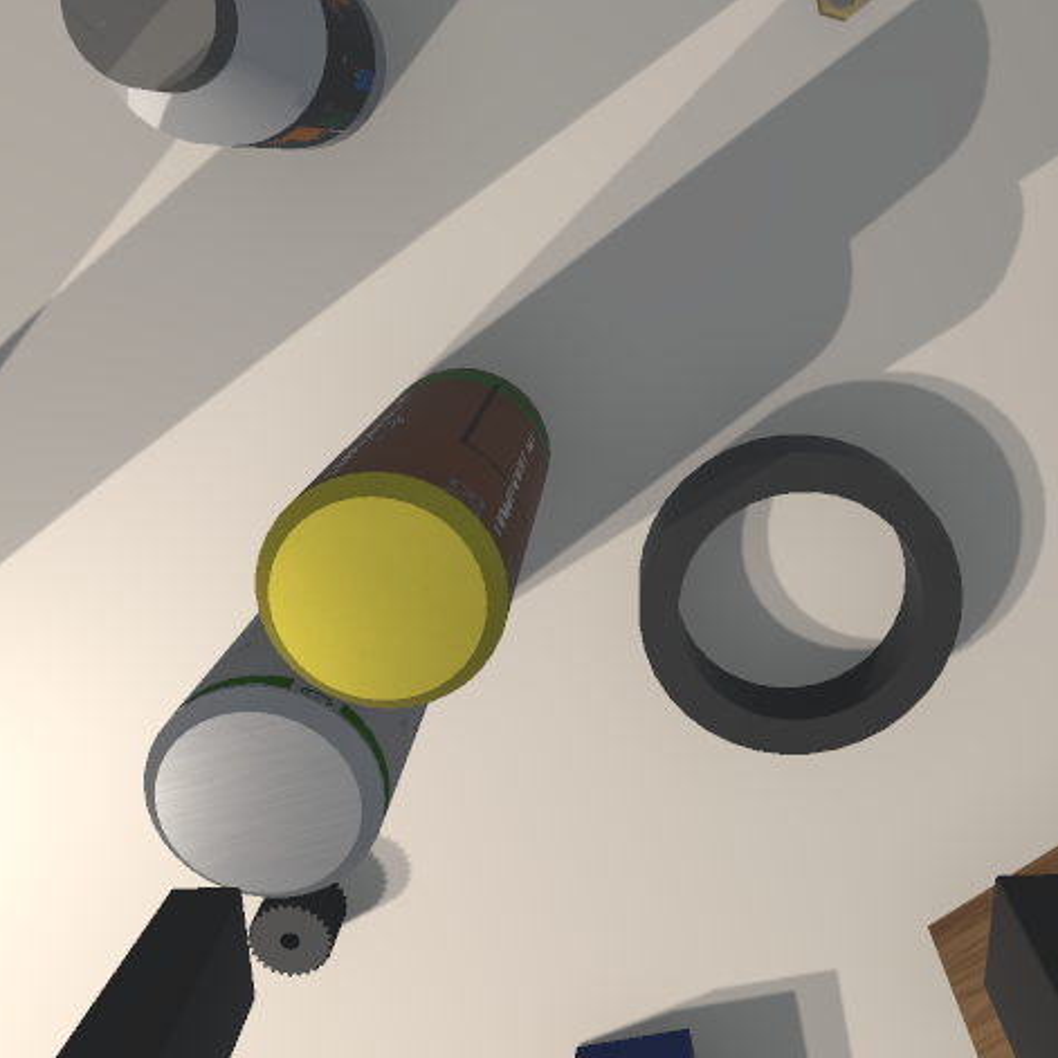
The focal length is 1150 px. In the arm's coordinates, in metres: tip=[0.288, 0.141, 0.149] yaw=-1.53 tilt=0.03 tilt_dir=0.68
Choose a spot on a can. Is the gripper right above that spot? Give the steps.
Can: pixel (409, 544)
Where the gripper would land: (628, 504)
Offset right in the picture ~ -0.044 m
Offset up in the picture ~ 0.032 m (measured in the arm's xy plane; from this camera angle, the point appears below the landing spot)
Picture right, in the arm's axes = (cos(yaw), sin(yaw)) = (cos(-1.53), sin(-1.53)) = (0.041, -0.999)
Picture up, in the arm's axes = (-sin(yaw), cos(yaw)) = (0.999, 0.041)
Move = offset right * picture right + offset up * picture up = -0.044 * (0.041, -0.999) + 0.032 * (0.999, 0.041) = (0.030, 0.045) m
Target = tip + move = (0.288, 0.141) + (0.030, 0.045) = (0.318, 0.186) m
Distance to move = sqrt(0.030**2 + 0.045**2) = 0.054 m
Lined up (within 0.02 m)? 0.054 >= 0.02, so no
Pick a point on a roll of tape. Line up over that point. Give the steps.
Roll of tape: pixel (847, 692)
Where the gripper would land: (628, 504)
Offset right in the picture ~ 0.072 m
Offset up in the picture ~ -0.060 m
Picture right, in the arm's axes = (cos(yaw), sin(yaw)) = (cos(-1.53), sin(-1.53)) = (0.041, -0.999)
Picture up, in the arm's axes = (-sin(yaw), cos(yaw)) = (0.999, 0.041)
Move = offset right * picture right + offset up * picture up = 0.072 * (0.041, -0.999) + (-0.060) * (0.999, 0.041) = (-0.057, -0.074) m
Target = tip + move = (0.288, 0.141) + (-0.057, -0.074) = (0.231, 0.067) m
Distance to move = sqrt((-0.057)**2 + (-0.074)**2) = 0.093 m
Lined up to begin with (within 0.02 m)? 0.093 >= 0.02, so no
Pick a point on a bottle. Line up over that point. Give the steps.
Bottle: pixel (234, 57)
Where the gripper would land: (628, 504)
Offset right in the picture ~ -0.082 m
Offset up in the picture ~ 0.126 m
Picture right, in the arm's axes = (cos(yaw), sin(yaw)) = (cos(-1.53), sin(-1.53)) = (0.041, -0.999)
Picture up, in the arm's axes = (-sin(yaw), cos(yaw)) = (0.999, 0.041)
Move = offset right * picture right + offset up * picture up = -0.082 * (0.041, -0.999) + 0.126 * (0.999, 0.041) = (0.123, 0.087) m
Target = tip + move = (0.288, 0.141) + (0.123, 0.087) = (0.411, 0.228) m
Distance to move = sqrt(0.123**2 + 0.087**2) = 0.151 m
Lined up to begin with (within 0.02 m)? 0.151 >= 0.02, so no
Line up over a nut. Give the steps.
Nut: pixel (830, 7)
Where the gripper would land: (628, 504)
Offset right in the picture ~ 0.057 m
Offset up in the picture ~ 0.148 m
Picture right, in the arm's axes = (cos(yaw), sin(yaw)) = (cos(-1.53), sin(-1.53)) = (0.041, -0.999)
Picture up, in the arm's axes = (-sin(yaw), cos(yaw)) = (0.999, 0.041)
Move = offset right * picture right + offset up * picture up = 0.057 * (0.041, -0.999) + 0.148 * (0.999, 0.041) = (0.150, -0.051) m
Target = tip + move = (0.288, 0.141) + (0.150, -0.051) = (0.438, 0.090) m
Distance to move = sqrt(0.150**2 + (-0.051)**2) = 0.158 m
Lined up to begin with (within 0.02 m)? 0.158 >= 0.02, so no
